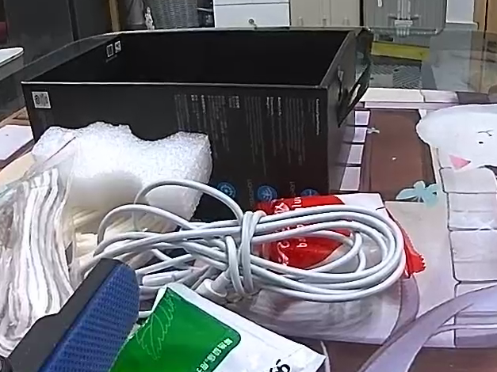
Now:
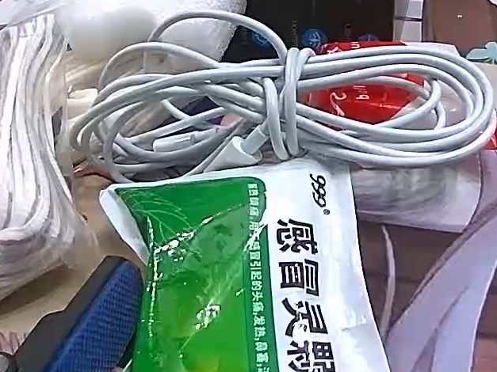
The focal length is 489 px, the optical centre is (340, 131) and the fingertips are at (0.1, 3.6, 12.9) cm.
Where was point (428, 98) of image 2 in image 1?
[352, 247]
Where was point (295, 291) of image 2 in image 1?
out of view
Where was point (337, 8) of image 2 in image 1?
[282, 170]
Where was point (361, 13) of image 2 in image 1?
[302, 173]
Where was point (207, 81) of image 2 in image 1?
[183, 239]
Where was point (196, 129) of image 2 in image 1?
[176, 269]
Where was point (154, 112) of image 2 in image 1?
[142, 256]
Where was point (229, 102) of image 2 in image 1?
[200, 254]
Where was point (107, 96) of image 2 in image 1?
[106, 248]
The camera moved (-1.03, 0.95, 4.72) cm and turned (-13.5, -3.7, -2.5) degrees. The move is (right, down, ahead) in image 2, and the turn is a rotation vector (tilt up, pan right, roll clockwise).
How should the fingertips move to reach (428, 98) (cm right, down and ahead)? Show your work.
Match in image 1: (352, 247)
Lens distortion: small
With the camera's turn undone = (352, 247) rotated by (13.5, 3.7, 2.5) degrees = (381, 131)
Parallax in x = 381 - 428 = -47 px
Pixels from centre = 381 - 340 = 41 px
Depth = (focal length × move right - pixels from centre × move ahead) / parallax = (489 × (-1.03) - 41 × 4.72) / (-47) = (-503.67 - 193.52) / (-47) = -697.19 / (-47) = 14.8 cm
Right of the camera = (x - centre x) × depth / focal length = (428 - 340) × 14.8 / 489 = 2.7 cm
Down from the camera = (y - centre y) × depth / focal length = (98 - 131) × 14.8 / 489 = -1.0 cm
Offset = (right, down, depth) - fingertips = (2.7, -1.0, 14.8) - (0.1, 3.6, 12.9) = (2.6, -4.6, 1.9) cm
Between the fingers? no
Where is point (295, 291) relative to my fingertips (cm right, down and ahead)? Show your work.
Match in image 1: out of view, so can't triangulate
Depth by eye ≈ 10.3 cm
Right of the camera = (x - centre x) × depth / focal length = (295 - 340) × 10.3 / 489 = -0.9 cm
Down from the camera = (y - centre y) × depth / focal length = (291 - 131) × 10.3 / 489 = 3.4 cm
Offset = (right, down, depth) - fingertips = (-0.9, 3.4, 10.3) - (0.1, 3.6, 12.9) = (-1.0, -0.2, -2.6) cm
Between the fingers? maybe
